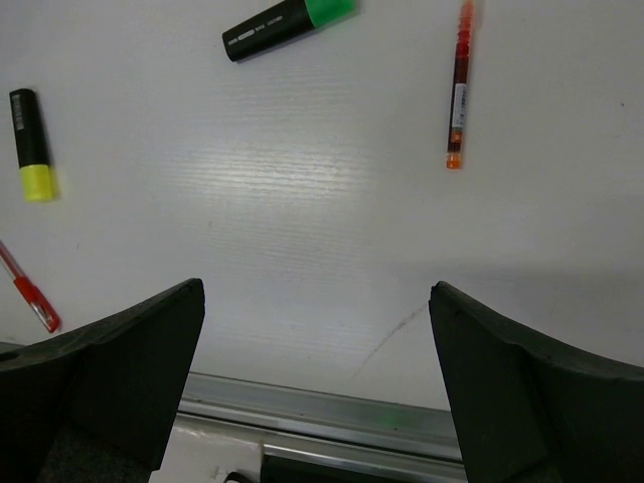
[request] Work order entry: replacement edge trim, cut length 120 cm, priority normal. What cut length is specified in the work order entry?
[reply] 120 cm
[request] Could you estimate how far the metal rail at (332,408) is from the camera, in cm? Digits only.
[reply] 33.1
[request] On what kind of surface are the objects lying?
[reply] A smooth white surface
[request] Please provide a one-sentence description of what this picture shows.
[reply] Two dark gripper fingers extend over a white surface on which several writing implements, including highlighters and a red-capped pen, are spread out.
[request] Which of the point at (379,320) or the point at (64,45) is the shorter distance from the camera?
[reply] point at (379,320)
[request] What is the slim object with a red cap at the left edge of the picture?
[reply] A pen
